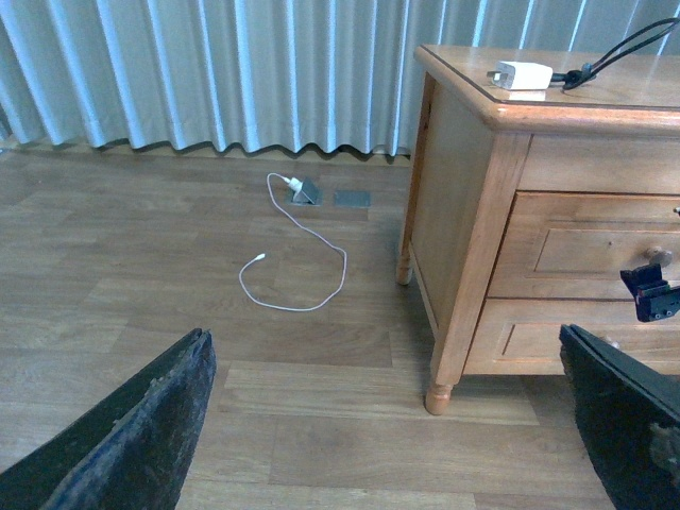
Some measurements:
Question: Straight-line distance, gripper fingertips to the charger at (521, 75)? Answer in cm. Tell me briefly.
Answer: Distance from the fingertips to the charger at (521, 75): 44 centimeters.

Question: How far forward must the end effector still travel before its fingertips come level with the wooden nightstand at (468, 201)? Answer in cm. Use a full sentence.
Answer: The wooden nightstand at (468, 201) lies ahead of the gripper tips, along the gripper axis, by 40 centimeters.

Question: How far to the side of the end effector does the wooden nightstand at (468, 201) lie? Answer in cm. Use a full sentence.
Answer: The side offset from the fingertips to the wooden nightstand at (468, 201) works out to 15 centimeters right.

